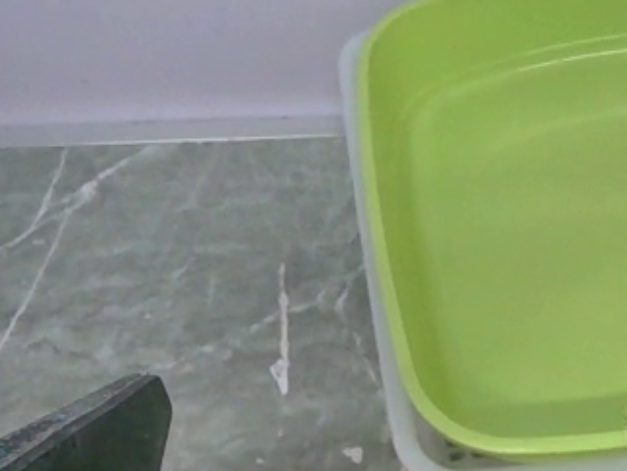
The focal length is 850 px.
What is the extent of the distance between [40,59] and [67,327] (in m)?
0.204

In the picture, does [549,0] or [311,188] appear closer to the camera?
[549,0]

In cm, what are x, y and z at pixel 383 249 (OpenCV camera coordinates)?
(4.2, 0.8, 49.2)

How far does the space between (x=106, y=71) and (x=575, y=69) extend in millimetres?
358

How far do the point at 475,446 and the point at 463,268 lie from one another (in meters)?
0.173

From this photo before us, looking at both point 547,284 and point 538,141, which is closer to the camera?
point 547,284

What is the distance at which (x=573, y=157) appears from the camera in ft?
1.943

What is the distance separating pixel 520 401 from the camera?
502 millimetres

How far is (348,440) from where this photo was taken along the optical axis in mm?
575

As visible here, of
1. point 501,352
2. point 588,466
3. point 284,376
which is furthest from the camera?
point 284,376

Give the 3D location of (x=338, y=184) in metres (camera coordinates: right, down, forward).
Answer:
(0.023, -0.040, 0.687)

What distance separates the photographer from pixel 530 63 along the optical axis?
63.1 centimetres

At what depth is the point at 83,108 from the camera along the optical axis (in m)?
0.715

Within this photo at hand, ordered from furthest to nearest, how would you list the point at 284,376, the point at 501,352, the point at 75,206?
the point at 75,206, the point at 284,376, the point at 501,352

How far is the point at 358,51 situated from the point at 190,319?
0.226 metres

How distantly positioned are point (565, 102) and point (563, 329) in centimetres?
18.5

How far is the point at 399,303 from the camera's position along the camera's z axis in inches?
18.75

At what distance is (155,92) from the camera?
70.5 cm

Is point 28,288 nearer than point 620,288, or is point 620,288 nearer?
point 620,288

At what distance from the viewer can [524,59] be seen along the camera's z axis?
0.631m

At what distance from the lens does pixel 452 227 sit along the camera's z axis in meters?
0.577

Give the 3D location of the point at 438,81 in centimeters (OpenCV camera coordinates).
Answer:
(9.6, -11.5, 63.6)

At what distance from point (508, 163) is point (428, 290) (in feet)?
0.403
